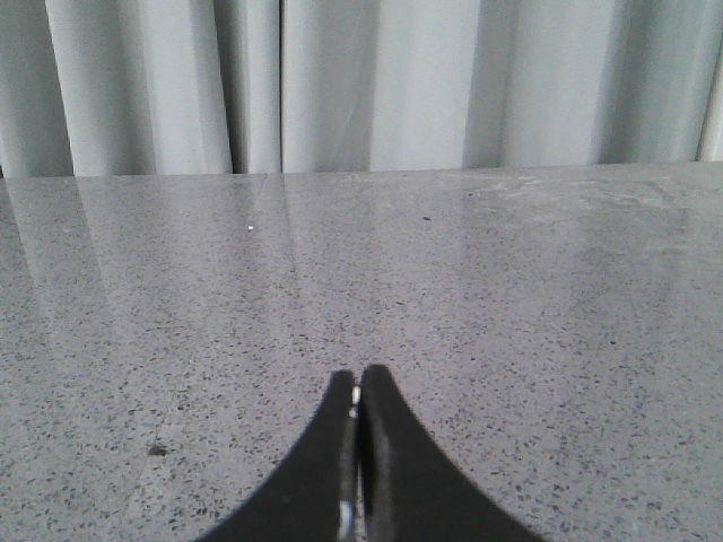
Along the optical axis, the surface at column 216, row 236 is offset behind the surface at column 340, row 461 by 396 mm.
By my estimate, the surface at column 524, row 496 is 212 mm from the camera.
The surface at column 636, row 208 lies at roughly 529 mm from the camera.
The surface at column 699, row 417 appears at a camera distance of 251 mm.
Checking the surface at column 533, row 108 against the surface at column 122, row 514, the one with less depth is the surface at column 122, row 514.
The direct distance between the surface at column 340, row 461 and the surface at column 533, row 108 works out to 660 mm.
